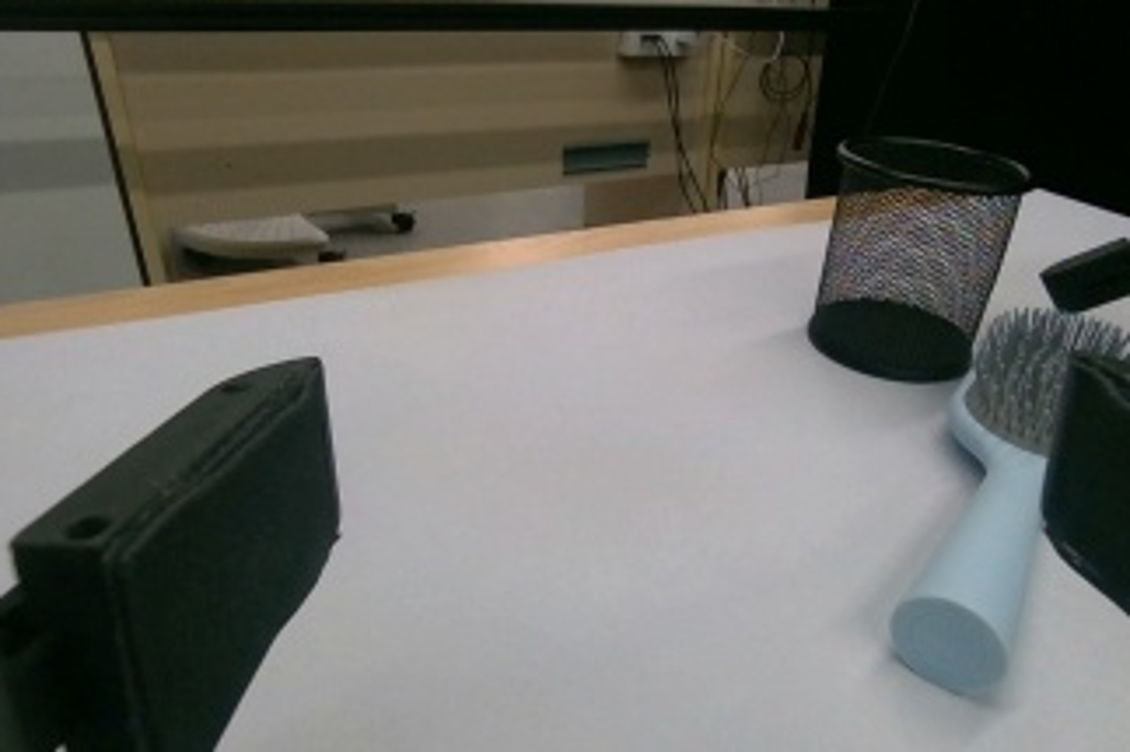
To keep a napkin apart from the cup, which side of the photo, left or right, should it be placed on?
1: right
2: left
2: left
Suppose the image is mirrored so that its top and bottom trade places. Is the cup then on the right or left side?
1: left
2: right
2: right
